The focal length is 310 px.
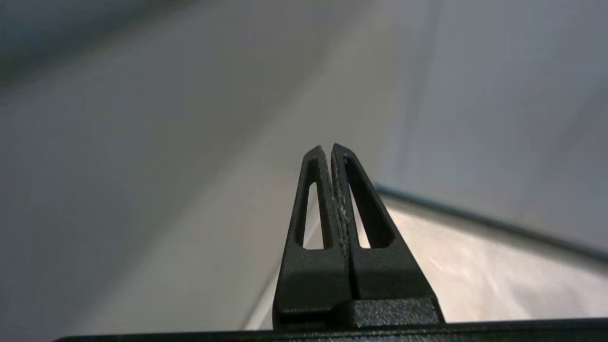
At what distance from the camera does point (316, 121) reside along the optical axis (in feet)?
1.312

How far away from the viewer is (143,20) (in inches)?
6.35

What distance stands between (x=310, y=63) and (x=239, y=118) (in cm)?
12.4

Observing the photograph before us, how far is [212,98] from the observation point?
0.224m

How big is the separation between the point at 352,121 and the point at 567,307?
0.732 m

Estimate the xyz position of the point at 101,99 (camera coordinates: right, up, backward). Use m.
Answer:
(-0.102, 0.039, -0.155)

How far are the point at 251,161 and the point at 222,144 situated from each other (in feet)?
0.170

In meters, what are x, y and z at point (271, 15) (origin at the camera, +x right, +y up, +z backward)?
(-0.025, 0.135, -0.256)

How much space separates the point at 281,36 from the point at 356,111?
0.911ft

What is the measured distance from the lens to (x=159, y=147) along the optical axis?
0.652 ft

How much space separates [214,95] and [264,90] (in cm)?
6.5

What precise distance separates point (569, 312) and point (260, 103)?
3.025 feet

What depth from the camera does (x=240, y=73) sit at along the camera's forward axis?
0.241 metres

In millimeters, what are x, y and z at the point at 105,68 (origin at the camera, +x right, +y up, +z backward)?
(-98, 54, -152)

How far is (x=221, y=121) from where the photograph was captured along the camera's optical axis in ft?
0.796

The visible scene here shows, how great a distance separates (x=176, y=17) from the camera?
176mm

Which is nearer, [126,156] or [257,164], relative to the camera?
[126,156]

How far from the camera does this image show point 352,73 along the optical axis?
1.495 feet

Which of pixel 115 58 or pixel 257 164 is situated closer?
pixel 115 58

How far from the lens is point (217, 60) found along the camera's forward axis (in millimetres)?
215
